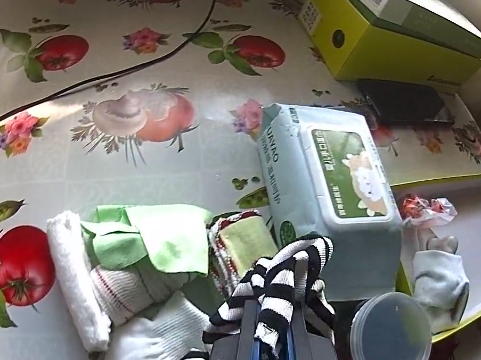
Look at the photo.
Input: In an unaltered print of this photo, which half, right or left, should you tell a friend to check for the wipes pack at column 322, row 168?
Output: right
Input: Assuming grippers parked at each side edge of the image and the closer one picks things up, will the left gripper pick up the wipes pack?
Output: no
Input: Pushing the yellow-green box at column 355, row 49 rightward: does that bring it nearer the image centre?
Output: no
